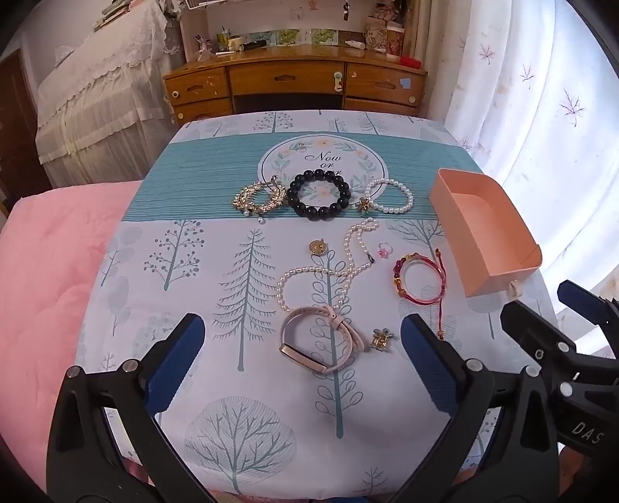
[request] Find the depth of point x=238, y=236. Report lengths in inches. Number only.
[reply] 11
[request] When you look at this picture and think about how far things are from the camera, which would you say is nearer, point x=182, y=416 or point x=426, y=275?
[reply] point x=182, y=416
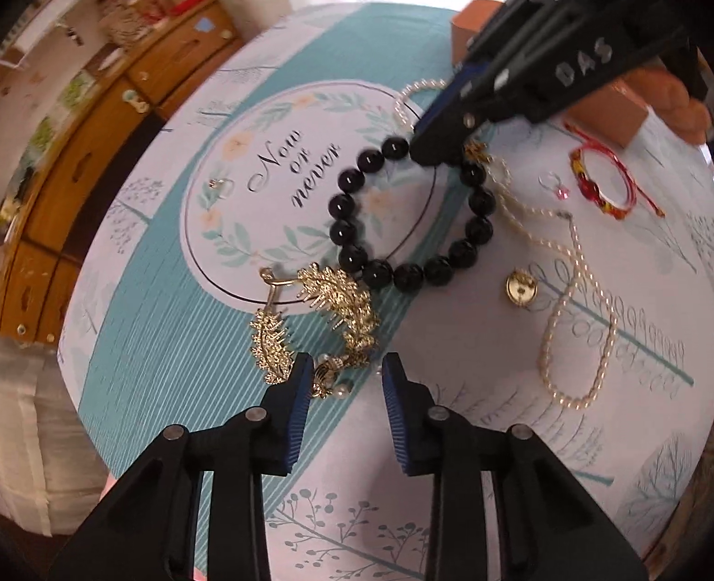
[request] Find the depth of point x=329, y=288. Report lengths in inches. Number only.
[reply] 6
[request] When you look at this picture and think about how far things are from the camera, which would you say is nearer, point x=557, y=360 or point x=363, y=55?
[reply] point x=557, y=360
